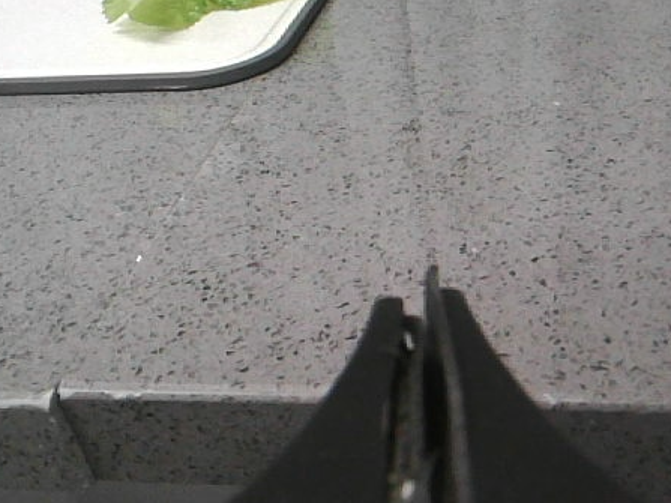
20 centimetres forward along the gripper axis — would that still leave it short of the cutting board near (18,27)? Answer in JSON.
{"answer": true}

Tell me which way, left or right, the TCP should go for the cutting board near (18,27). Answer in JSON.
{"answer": "left"}

